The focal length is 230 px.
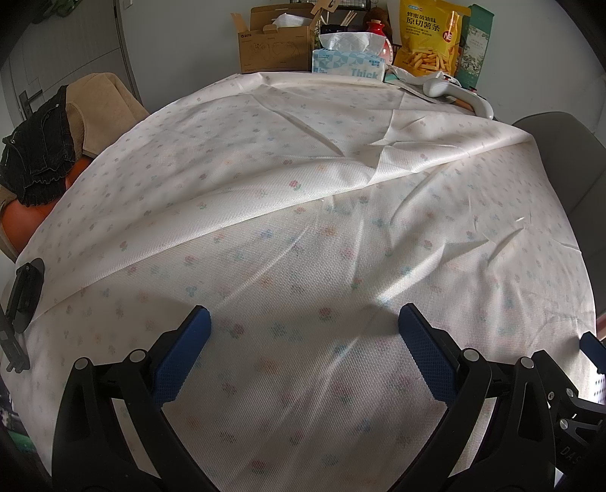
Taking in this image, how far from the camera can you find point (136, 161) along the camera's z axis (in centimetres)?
21.2

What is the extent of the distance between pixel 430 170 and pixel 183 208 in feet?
0.687

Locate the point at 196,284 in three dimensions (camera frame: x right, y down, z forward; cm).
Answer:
(-6.3, 2.5, 12.5)

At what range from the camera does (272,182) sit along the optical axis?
0.152 metres

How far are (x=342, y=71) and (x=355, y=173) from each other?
32.6 cm

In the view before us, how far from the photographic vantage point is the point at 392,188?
0.557 ft

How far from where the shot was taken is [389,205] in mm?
158

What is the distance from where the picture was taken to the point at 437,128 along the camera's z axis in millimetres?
225

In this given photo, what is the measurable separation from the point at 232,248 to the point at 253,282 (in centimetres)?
2.8

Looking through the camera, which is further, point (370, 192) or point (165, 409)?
point (370, 192)

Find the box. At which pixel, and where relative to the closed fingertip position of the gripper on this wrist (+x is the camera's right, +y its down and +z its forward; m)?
[273,49], offset (-0.064, -0.448, 0.239)

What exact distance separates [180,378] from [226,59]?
1.236 m

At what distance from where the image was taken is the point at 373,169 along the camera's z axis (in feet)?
0.544

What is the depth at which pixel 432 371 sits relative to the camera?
0.236 ft

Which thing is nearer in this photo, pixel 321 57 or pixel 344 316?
pixel 344 316

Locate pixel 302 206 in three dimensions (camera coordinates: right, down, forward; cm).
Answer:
(-0.1, -2.4, 15.8)

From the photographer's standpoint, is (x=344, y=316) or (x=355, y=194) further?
(x=355, y=194)

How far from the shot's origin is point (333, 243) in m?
0.141
